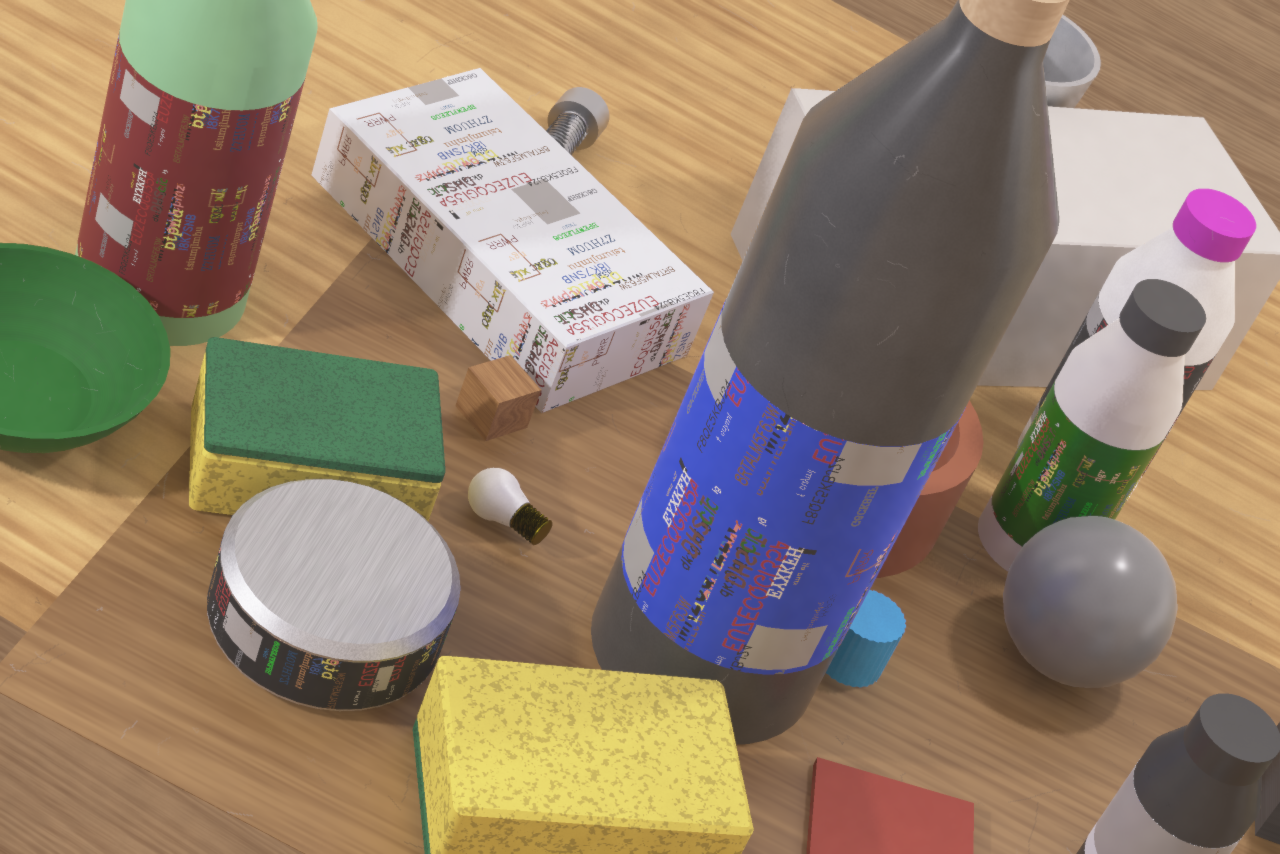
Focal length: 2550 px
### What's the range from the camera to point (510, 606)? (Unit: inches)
about 37.2 in

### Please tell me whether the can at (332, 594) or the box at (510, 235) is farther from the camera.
the box

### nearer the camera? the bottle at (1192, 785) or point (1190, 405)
the bottle at (1192, 785)

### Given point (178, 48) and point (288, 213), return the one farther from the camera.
point (288, 213)

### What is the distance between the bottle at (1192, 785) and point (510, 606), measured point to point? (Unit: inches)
about 10.0 in

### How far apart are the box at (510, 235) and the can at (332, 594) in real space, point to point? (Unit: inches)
about 8.7 in

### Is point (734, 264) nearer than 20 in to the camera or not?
no

